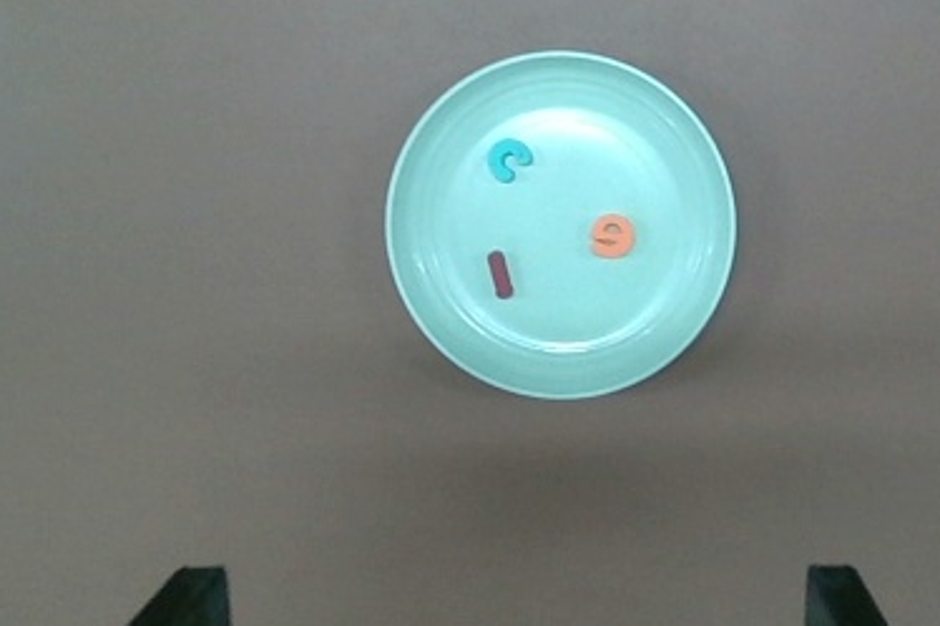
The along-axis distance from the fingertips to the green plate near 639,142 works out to 0.408 m.
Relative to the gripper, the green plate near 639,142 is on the right.
